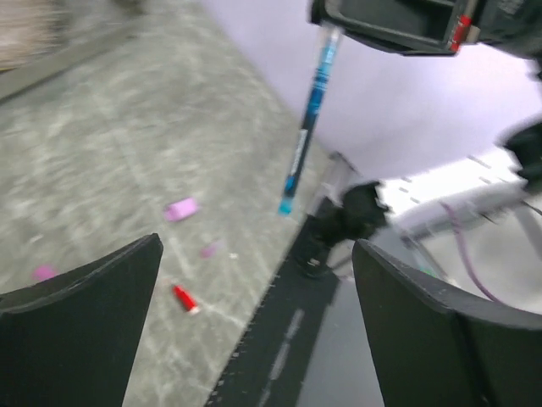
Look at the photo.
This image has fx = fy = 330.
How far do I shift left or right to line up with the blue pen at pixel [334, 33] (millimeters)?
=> right: 42 millimeters
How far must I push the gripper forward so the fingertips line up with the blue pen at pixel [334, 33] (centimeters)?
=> 12.2 centimeters
